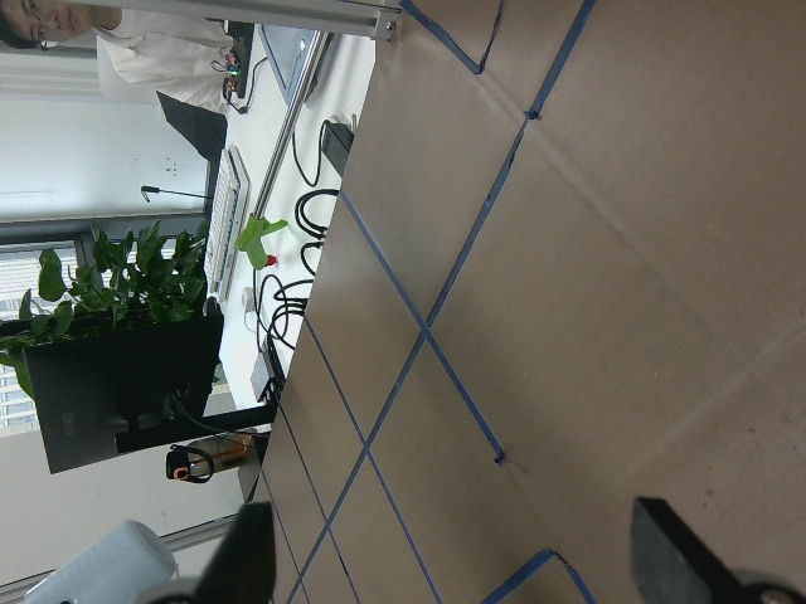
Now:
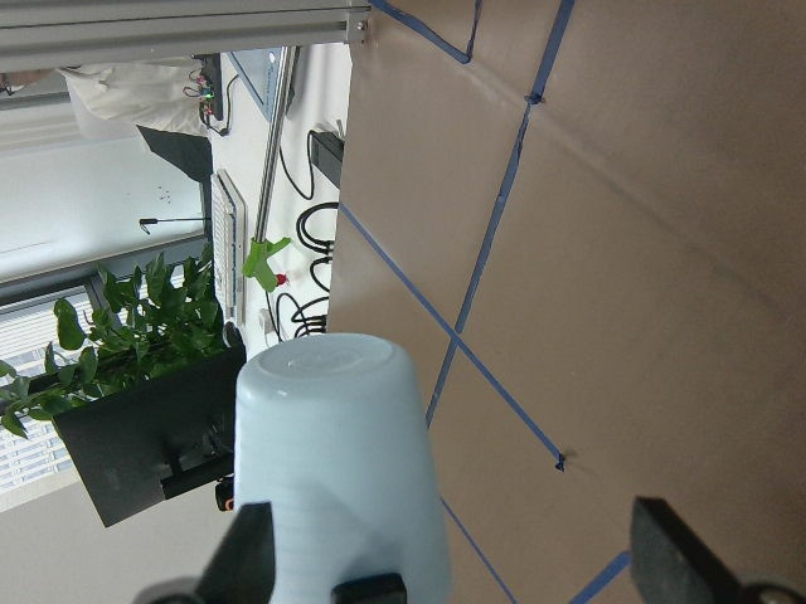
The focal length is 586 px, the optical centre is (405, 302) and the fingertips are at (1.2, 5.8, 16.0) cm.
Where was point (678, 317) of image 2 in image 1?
[624, 330]
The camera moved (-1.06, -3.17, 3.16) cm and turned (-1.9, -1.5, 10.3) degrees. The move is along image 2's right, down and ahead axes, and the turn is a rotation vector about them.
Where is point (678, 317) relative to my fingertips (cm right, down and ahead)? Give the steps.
Match in image 1: (624, 330)
Lens distortion: small
With the camera's turn undone = (624, 330) rotated by (1.9, 1.5, -10.3) degrees = (641, 269)
Parallax in y = 269 - 317 = -48 px
Pixels from centre = 269 - 302 = -33 px
Depth = (focal length * move down - pixels from centre * move ahead) / parallax = (586 * (-3.17) - (-33) * 3.16) / (-48) = (-1857.62 - (-104.28)) / (-48) = -1753.34 / (-48) = 36.5 cm
Right of the camera = (x - centre x) * depth / focal length = (678 - 405) * 36.5 / 586 = 17.0 cm
Down from the camera = (y - centre y) * depth / focal length = (317 - 302) * 36.5 / 586 = 0.9 cm
Offset = (right, down, depth) - fingertips = (17.0, 0.9, 36.5) - (1.2, 5.8, 16.0) = (15.8, -4.9, 20.5) cm
Is that point where the fingertips would close? no
